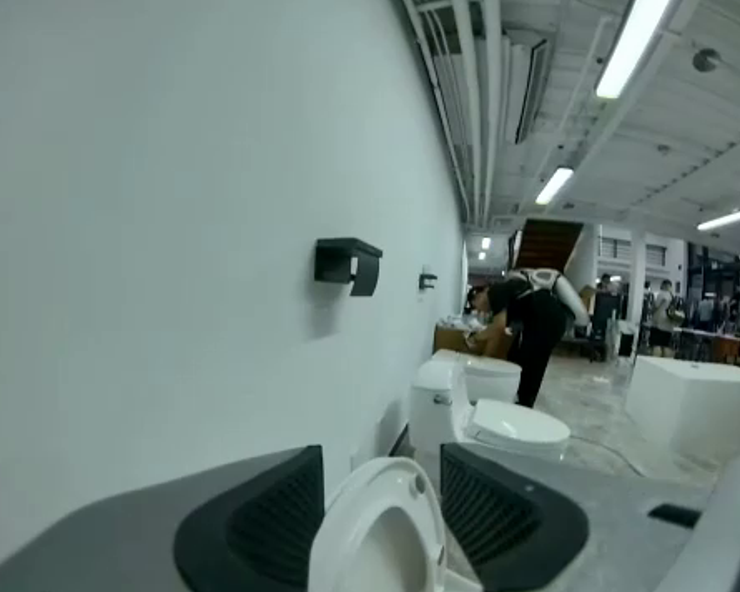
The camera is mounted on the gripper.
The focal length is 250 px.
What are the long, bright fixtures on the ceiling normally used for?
Lighting the room

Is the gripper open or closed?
Open

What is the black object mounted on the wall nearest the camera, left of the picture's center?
A toilet paper holder

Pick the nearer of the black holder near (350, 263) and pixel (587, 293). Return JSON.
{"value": "black holder near (350, 263)"}

